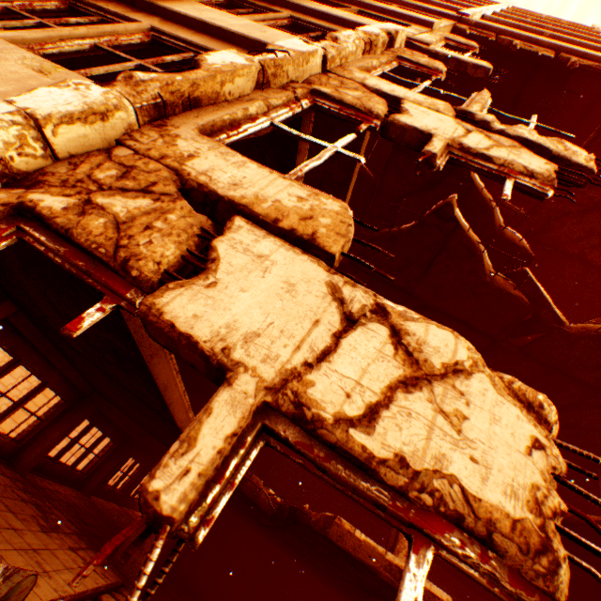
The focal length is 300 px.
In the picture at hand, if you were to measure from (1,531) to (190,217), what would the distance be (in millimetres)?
7198

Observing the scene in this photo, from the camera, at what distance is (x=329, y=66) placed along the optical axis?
3404mm

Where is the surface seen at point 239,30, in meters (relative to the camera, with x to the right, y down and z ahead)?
(-0.69, -3.08, 3.43)

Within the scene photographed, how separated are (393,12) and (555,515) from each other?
31.9ft

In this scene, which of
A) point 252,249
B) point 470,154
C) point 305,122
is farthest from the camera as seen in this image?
point 305,122

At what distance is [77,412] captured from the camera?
9633mm

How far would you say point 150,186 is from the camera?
156 centimetres

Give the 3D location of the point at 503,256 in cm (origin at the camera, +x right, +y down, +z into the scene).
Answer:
(595, -128, 879)

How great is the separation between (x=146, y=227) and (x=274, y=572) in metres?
15.1

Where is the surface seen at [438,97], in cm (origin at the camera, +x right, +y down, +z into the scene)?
(469, -693, 1025)

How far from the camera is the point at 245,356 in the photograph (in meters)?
1.04

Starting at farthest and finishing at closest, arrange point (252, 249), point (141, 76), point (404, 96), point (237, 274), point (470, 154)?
1. point (404, 96)
2. point (470, 154)
3. point (141, 76)
4. point (252, 249)
5. point (237, 274)

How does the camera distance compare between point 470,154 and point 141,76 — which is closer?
point 141,76

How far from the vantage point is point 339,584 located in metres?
8.38

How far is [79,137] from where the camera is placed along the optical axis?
159 cm

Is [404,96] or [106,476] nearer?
[404,96]

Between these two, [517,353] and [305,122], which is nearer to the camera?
[305,122]

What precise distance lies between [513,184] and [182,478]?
10.3ft

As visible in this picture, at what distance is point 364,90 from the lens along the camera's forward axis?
3207 millimetres

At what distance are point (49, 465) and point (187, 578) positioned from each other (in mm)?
6527

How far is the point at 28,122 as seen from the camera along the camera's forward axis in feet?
4.63

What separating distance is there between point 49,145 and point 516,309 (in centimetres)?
858

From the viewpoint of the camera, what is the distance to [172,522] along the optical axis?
746 millimetres
